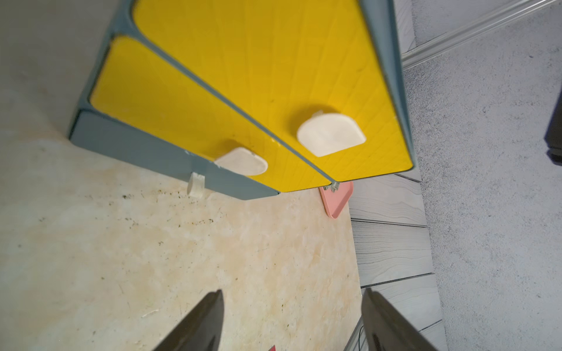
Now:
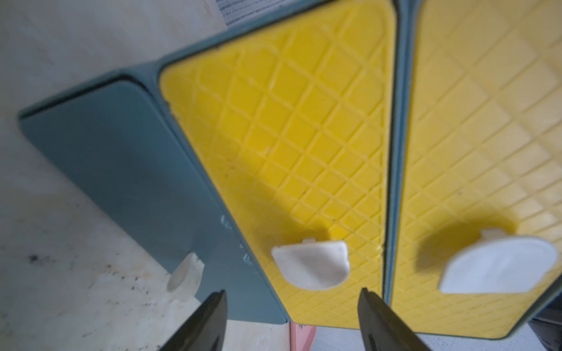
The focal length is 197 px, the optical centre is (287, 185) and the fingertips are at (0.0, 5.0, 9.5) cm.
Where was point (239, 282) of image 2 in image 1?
[228, 180]
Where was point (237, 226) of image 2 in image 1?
[195, 153]
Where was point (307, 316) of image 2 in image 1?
[285, 186]
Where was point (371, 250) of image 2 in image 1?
[271, 142]
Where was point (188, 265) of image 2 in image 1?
[192, 179]
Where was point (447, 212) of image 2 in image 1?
[279, 112]
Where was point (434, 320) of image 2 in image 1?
[356, 170]
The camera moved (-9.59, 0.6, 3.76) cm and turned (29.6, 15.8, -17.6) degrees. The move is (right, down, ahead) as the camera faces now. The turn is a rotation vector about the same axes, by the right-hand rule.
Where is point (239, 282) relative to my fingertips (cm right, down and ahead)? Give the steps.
In image 1: (228, 180)
Lens distortion: small
Without the rotation = (228, 180) rotated by (-29.6, -15.8, 17.6) degrees = (138, 262)
Shift in x = 138 − 239 = -101 px
Pixels from centre = 138 − 287 = -149 px
Depth = (focal length × move right − pixels from centre × move ahead) ÷ shift = (197 × (-9.59) − (-149) × 3.76) ÷ (-101) = (-1889.23 − (-560.24)) ÷ (-101) = -1328.99 ÷ (-101) = 13.2 cm
Right of the camera ≈ -3.2 cm
Down from the camera ≈ 6.1 cm
From the fingertips = (right, down, depth) − fingertips = (-3.2, 6.1, 13.2) − (0.0, 5.0, 9.5) = (-3.2, 1.1, 3.7) cm
Between the fingers? no
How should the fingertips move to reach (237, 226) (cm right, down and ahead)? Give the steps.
In image 1: (195, 153)
Lens distortion: small
Without the rotation = (195, 153) rotated by (-29.6, -15.8, 17.6) degrees = (116, 218)
Shift in x = 116 − 237 = -121 px
Pixels from centre = 116 − 287 = -171 px
Depth = (focal length × move right − pixels from centre × move ahead) ÷ shift = (197 × (-9.59) − (-171) × 3.76) ÷ (-121) = (-1889.23 − (-642.96)) ÷ (-121) = -1246.27 ÷ (-121) = 10.3 cm
Right of the camera = (x − centre x) × depth ÷ focal length = (237 − 287) × 10.3 ÷ 197 = -2.6 cm
Down from the camera = (y − centre y) × depth ÷ focal length = (226 − 185) × 10.3 ÷ 197 = 2.1 cm
From the fingertips = (right, down, depth) − fingertips = (-2.6, 2.1, 10.3) − (0.0, 5.0, 9.5) = (-2.6, -2.9, 0.8) cm
Between the fingers? no
